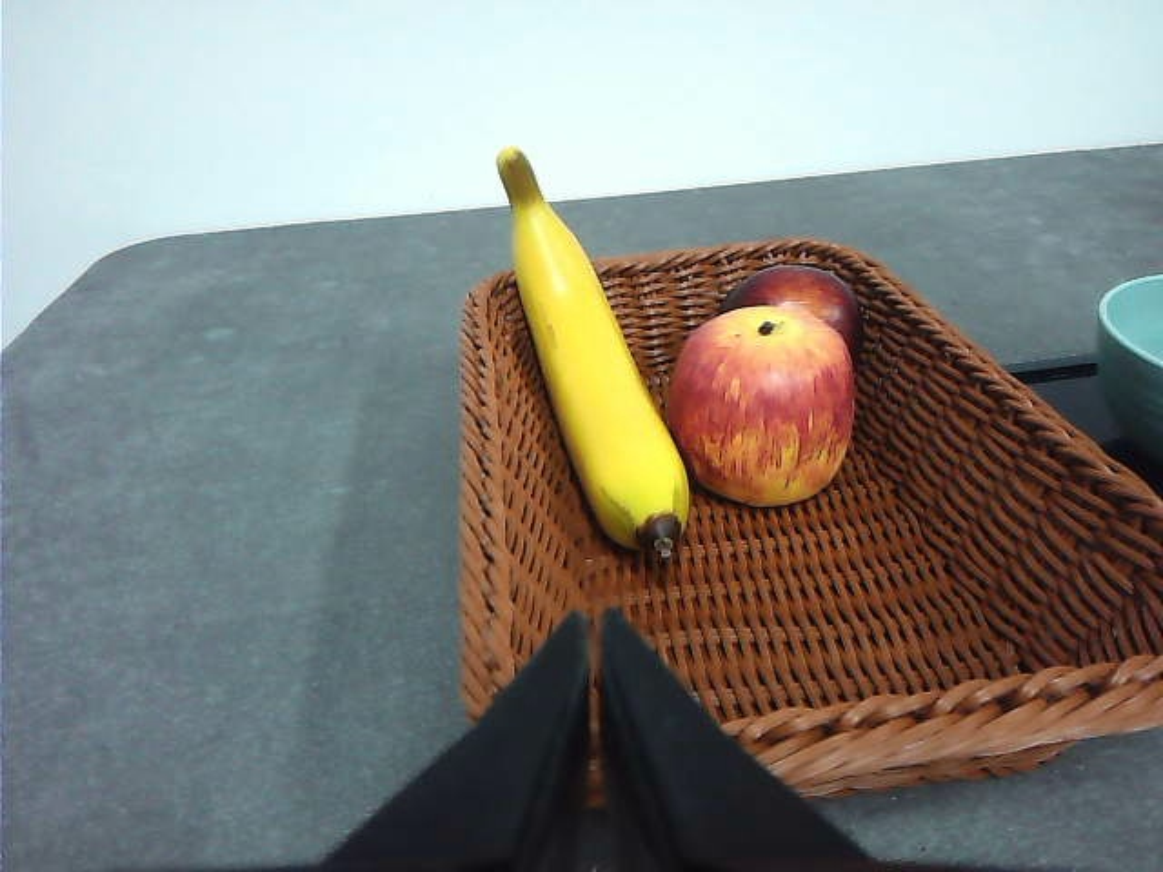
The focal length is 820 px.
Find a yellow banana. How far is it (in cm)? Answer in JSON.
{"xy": [615, 435], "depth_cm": 29.4}
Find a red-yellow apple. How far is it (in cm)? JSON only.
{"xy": [760, 400], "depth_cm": 28.7}
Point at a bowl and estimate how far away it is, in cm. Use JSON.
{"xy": [1129, 307], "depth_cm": 36.0}
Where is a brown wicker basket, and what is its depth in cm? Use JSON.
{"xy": [947, 616], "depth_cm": 27.2}
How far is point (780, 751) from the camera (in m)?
0.174
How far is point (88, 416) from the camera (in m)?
0.428
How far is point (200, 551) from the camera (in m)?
0.332
